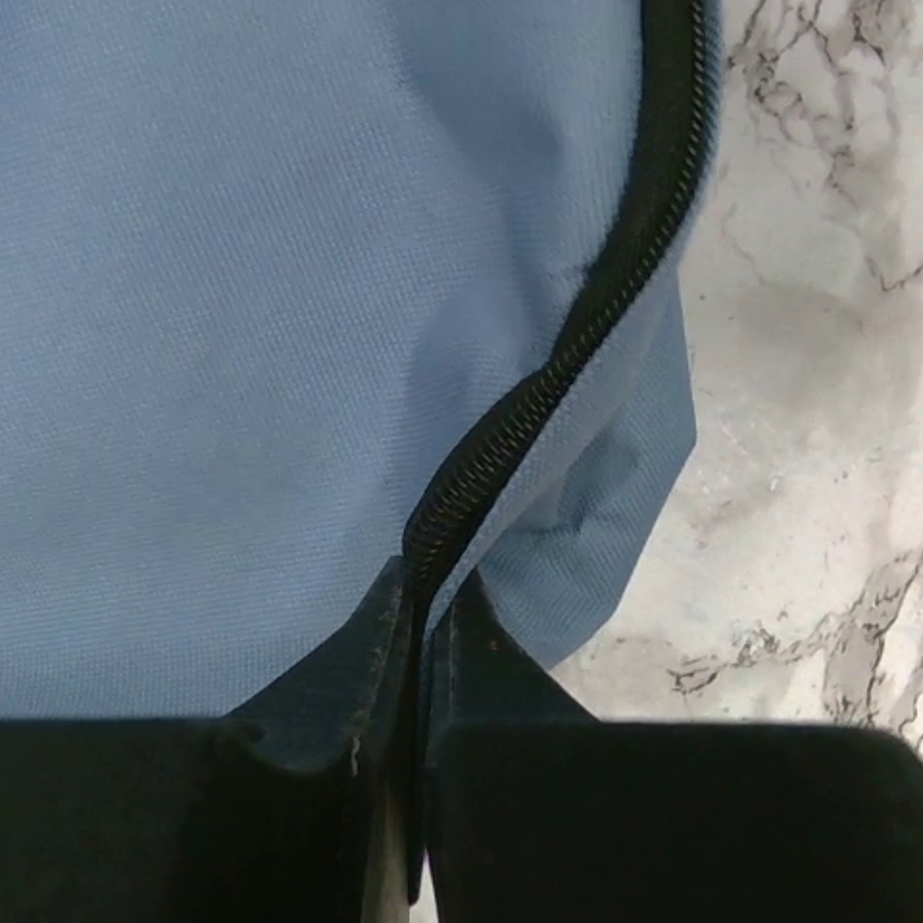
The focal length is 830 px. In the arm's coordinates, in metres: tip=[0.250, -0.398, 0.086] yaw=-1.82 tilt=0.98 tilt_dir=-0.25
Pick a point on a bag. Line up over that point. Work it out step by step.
Bag: pixel (168, 299)
Going straight down, the gripper lands at: (440, 572)
Gap right in the image ≈ -0.060 m
Gap up in the image ≈ 0.060 m
Image right, in the arm's axes = (cos(yaw), sin(yaw)) = (cos(-1.82), sin(-1.82)) = (-0.247, -0.969)
Image up, in the arm's axes = (-sin(yaw), cos(yaw)) = (0.969, -0.247)
Move = gap right × image right + gap up × image up = -0.060 × (-0.247, -0.969) + 0.060 × (0.969, -0.247) = (0.073, 0.043) m
Target = tip + move = (0.250, -0.398) + (0.073, 0.043) = (0.323, -0.355) m
Distance to move = √(0.073² + 0.043²) = 0.085 m
Lined up to begin with (within 0.02 m)? 0.085 ≥ 0.02, so no
